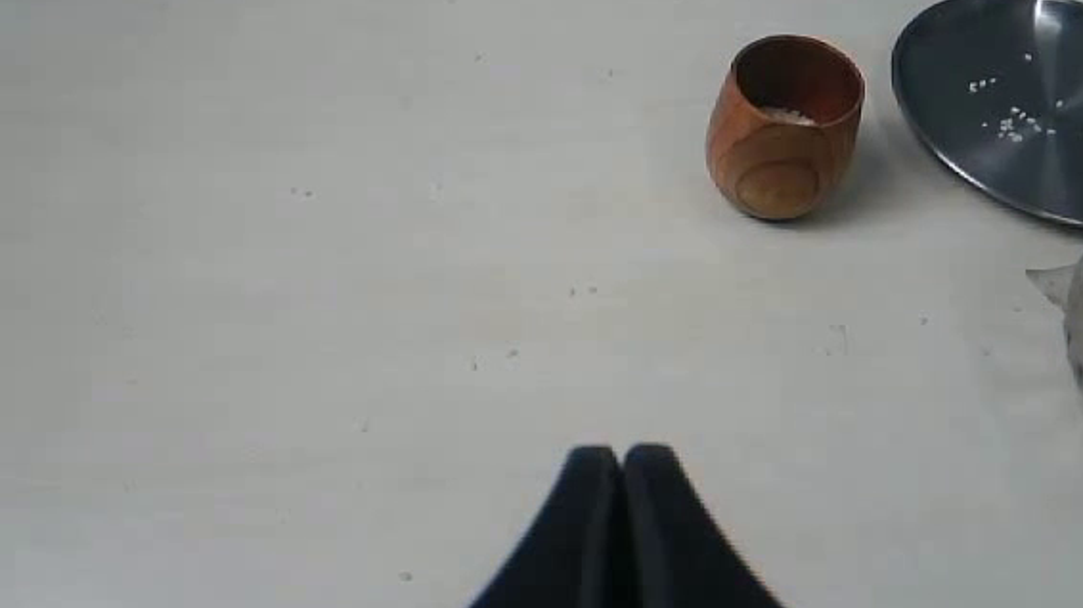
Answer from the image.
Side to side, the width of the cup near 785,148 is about 69 millimetres.
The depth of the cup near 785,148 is 449 millimetres.
